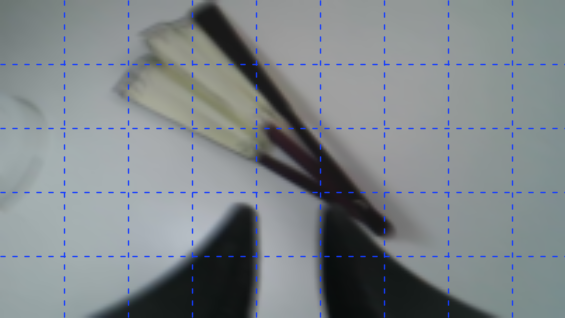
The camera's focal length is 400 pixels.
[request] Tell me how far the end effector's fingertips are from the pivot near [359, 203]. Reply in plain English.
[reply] It's 189 millimeters.
